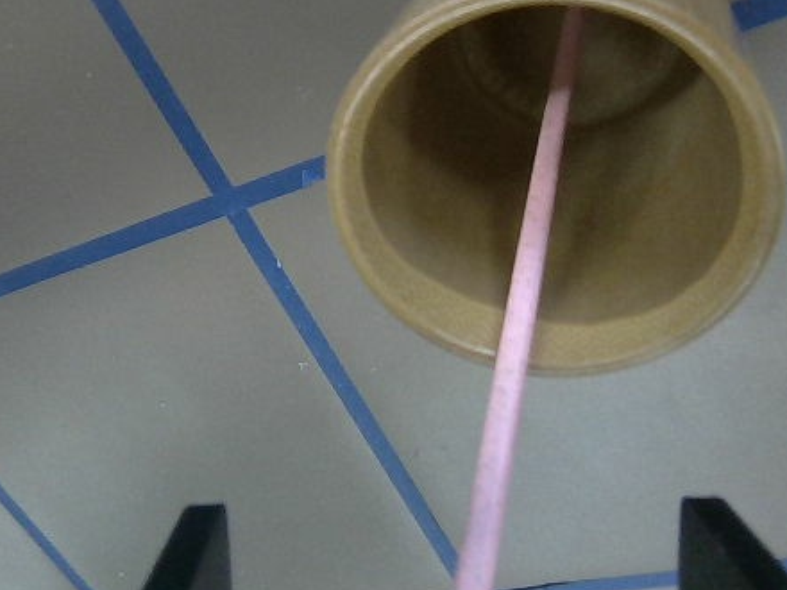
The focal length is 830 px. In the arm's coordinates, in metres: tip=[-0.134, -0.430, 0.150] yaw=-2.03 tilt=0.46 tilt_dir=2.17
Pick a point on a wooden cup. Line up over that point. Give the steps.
Wooden cup: at (668, 208)
Where the gripper would land: (523, 193)
Offset right in the image ≈ 0.039 m
Offset up in the image ≈ 0.041 m
Image right, in the arm's axes = (cos(yaw), sin(yaw)) = (cos(-2.03), sin(-2.03)) = (-0.443, -0.896)
Image up, in the arm's axes = (-sin(yaw), cos(yaw)) = (0.896, -0.443)
Move = offset right × image right + offset up × image up = 0.039 × (-0.443, -0.896) + 0.041 × (0.896, -0.443) = (0.019, -0.053) m
Target = tip + move = (-0.134, -0.430) + (0.019, -0.053) = (-0.115, -0.483) m
Length of the move = √(0.019² + (-0.053)²) = 0.056 m
Lined up before the move (within 0.02 m)? 0.056 ≥ 0.02, so no
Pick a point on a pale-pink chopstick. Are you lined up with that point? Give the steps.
Pale-pink chopstick: at (501, 424)
Where the gripper would land: (523, 193)
Offset right in the image ≈ 0.008 m (as if seen from straight overhead; perspective puts the point's pixel left of the landing spot)
Offset up in the image ≈ 0.022 m (as if seen from straight overhead; perspective puts the point's pixel below the landing spot)
Image right, in the arm's axes = (cos(yaw), sin(yaw)) = (cos(-2.03), sin(-2.03)) = (-0.443, -0.896)
Image up, in the arm's axes = (-sin(yaw), cos(yaw)) = (0.896, -0.443)
Move = offset right × image right + offset up × image up = 0.008 × (-0.443, -0.896) + 0.022 × (0.896, -0.443) = (0.016, -0.017) m
Target = tip + move = (-0.134, -0.430) + (0.016, -0.017) = (-0.118, -0.447) m
Length of the move = √(0.016² + (-0.017)²) = 0.023 m
Lined up (within 0.02 m)? 0.023 ≥ 0.02, so no
